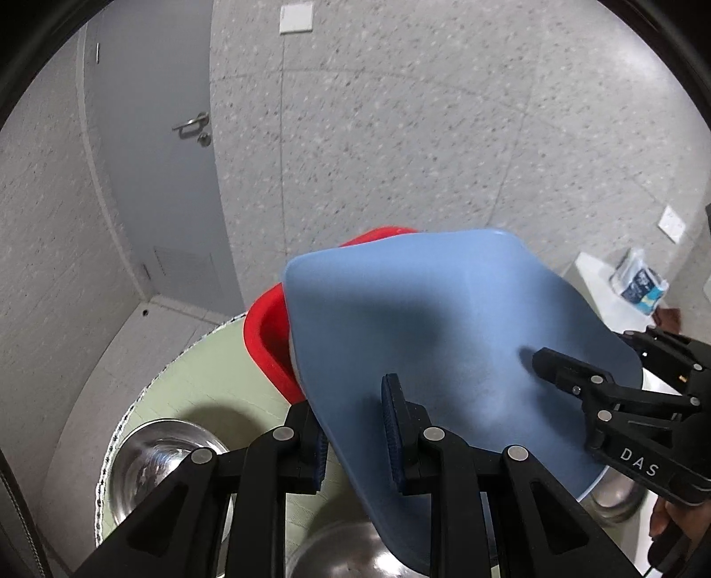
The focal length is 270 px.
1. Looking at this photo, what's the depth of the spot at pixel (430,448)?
6.8 centimetres
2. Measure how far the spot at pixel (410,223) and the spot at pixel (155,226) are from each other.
132.6 centimetres
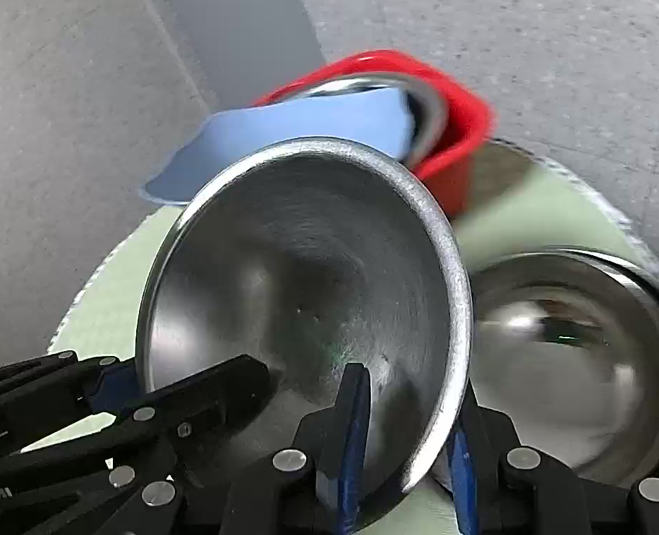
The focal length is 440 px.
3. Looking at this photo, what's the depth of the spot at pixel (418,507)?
20.6 centimetres
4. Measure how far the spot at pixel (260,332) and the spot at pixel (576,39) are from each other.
72.8 centimetres
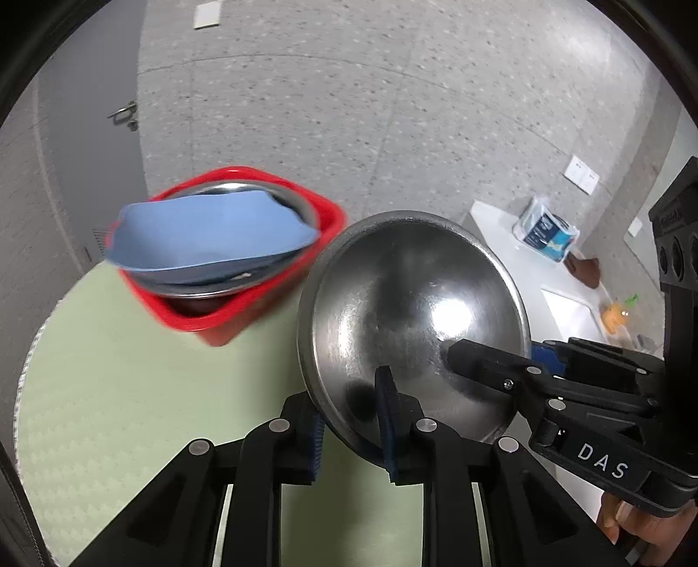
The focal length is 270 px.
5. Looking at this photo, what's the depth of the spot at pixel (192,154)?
79.5 centimetres
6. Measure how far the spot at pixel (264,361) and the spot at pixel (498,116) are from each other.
92.8 centimetres
